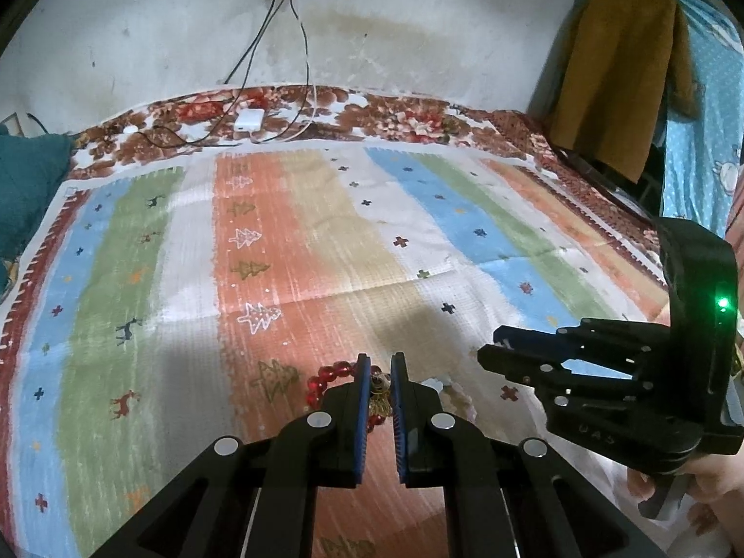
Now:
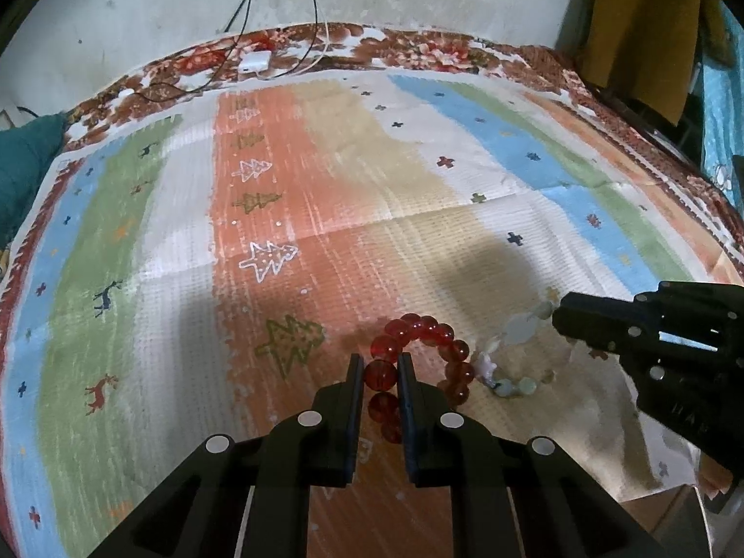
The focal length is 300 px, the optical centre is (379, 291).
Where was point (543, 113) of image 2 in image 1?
[502, 183]
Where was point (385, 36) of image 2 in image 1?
[368, 102]
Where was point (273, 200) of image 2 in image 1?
[262, 269]
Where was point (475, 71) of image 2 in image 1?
[446, 140]
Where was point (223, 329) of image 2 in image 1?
[226, 365]
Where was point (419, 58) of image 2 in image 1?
[396, 127]
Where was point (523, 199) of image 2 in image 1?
[462, 274]
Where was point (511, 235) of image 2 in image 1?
[445, 305]
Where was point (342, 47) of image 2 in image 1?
[328, 113]
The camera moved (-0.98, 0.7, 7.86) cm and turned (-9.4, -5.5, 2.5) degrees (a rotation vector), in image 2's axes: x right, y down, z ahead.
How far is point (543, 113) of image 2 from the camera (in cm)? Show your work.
Match in image 1: (502, 183)
Lens distortion: too large to triangulate
Estimated depth ≈ 50.4 cm
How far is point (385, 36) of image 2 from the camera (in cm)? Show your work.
Match in image 1: (368, 102)
Lens distortion: too large to triangulate
Estimated depth ≈ 59.5 cm
